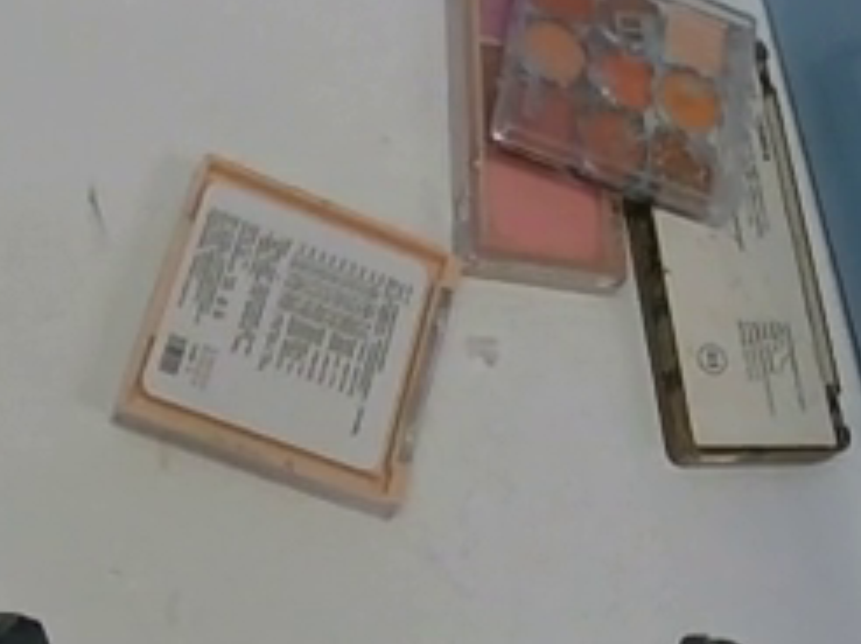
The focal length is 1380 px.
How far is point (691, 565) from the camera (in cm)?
35.9
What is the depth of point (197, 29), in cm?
35.1
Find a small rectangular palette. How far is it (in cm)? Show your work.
Position in the image: (628, 75)
Edges: (508, 37), (749, 123)
Size in pixels = √((749 − 508)² + (123 − 37)²) = 256 px
Actual size ≈ 7.3 cm
Distance from the camera = focal length × actual size ÷ size in pixels = 1380 × 7.3 ÷ 256 = 39.4 cm
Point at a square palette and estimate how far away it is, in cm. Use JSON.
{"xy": [533, 225], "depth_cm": 36.2}
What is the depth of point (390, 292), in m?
0.338
